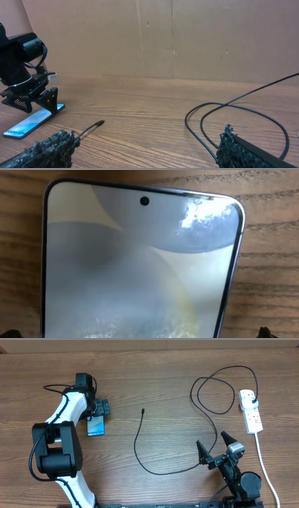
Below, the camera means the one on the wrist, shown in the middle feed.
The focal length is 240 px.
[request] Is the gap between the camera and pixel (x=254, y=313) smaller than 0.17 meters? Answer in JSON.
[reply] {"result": true}
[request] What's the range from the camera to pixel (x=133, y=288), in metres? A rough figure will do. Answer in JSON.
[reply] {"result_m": 0.11}
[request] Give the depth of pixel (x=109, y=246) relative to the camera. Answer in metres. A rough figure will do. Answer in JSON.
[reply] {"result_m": 0.11}
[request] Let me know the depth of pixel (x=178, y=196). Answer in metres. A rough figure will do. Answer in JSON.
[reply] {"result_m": 0.10}
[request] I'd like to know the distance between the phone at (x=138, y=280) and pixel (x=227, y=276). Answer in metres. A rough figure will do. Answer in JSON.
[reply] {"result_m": 0.04}
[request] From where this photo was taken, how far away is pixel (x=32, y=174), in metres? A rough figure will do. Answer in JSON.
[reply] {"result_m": 0.10}
